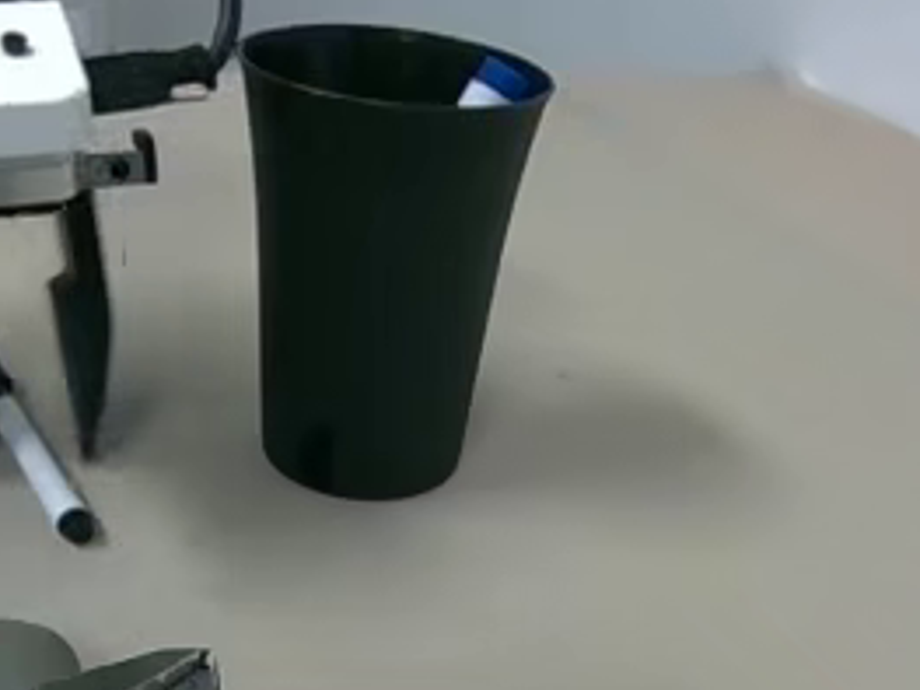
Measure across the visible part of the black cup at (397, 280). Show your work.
Real size ≈ 12.8 cm
Edges: (397, 29), (397, 495)
Size in pixels = 495 − 29 = 466 px
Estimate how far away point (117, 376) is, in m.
0.41
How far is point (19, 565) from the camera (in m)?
0.33
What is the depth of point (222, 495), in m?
0.37
